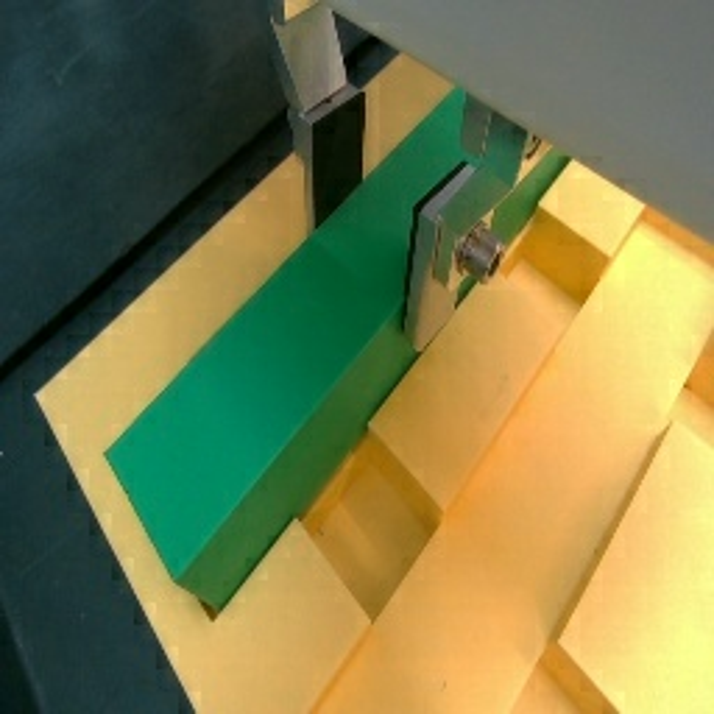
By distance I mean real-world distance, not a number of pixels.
**Question:** How far off is the spot at 26,377 from the spot at 564,575?
**Answer:** 26.4 centimeters

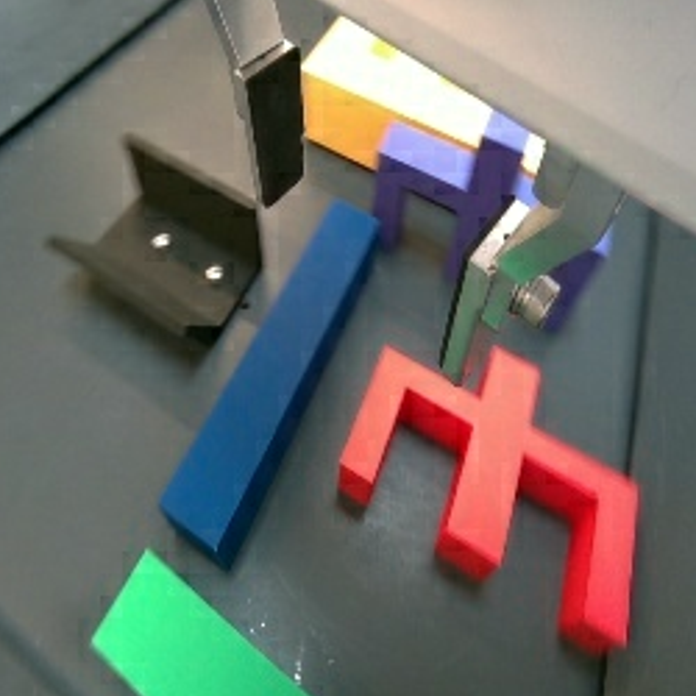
**Question:** How far off is the spot at 226,240 from the spot at 260,438?
**Answer:** 14.2 centimeters

